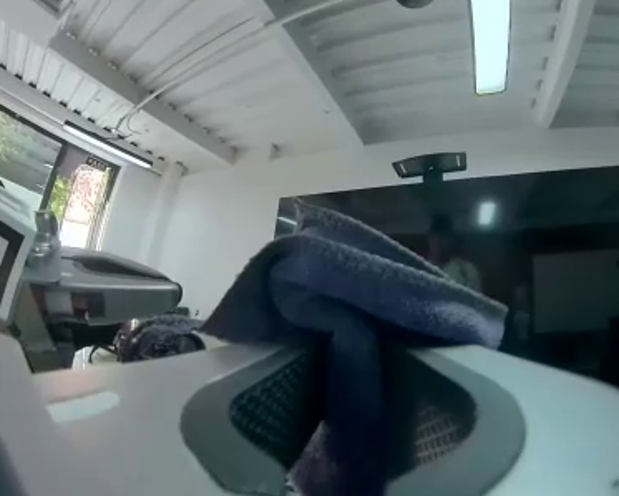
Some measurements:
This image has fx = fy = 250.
**Question:** Do you have the cloth in sight? Answer yes or no.
**Answer:** Yes.

**Question:** What's the distance to pixel (399, 332) from the camera position, in inches?
**Answer:** About 3.7in.

**Question:** Estimate the camera's range to pixel (239, 294). In inches, please.
**Answer:** About 4.3in.

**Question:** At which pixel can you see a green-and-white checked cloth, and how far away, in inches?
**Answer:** No green-and-white checked cloth visible.

